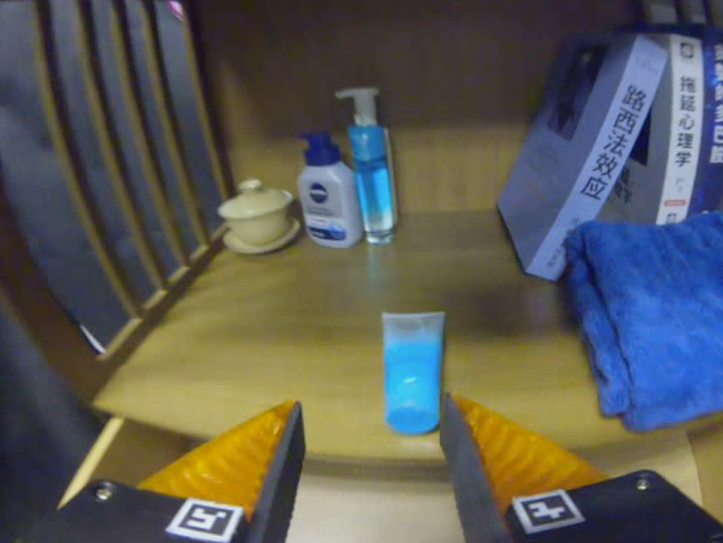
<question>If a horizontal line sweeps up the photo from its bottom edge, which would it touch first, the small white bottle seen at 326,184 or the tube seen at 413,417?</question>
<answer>the tube</answer>
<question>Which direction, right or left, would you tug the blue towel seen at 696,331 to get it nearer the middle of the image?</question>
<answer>left</answer>
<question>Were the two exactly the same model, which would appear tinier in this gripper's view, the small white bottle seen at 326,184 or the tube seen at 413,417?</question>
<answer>the small white bottle</answer>
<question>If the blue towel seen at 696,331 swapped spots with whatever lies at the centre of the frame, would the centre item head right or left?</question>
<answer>right</answer>
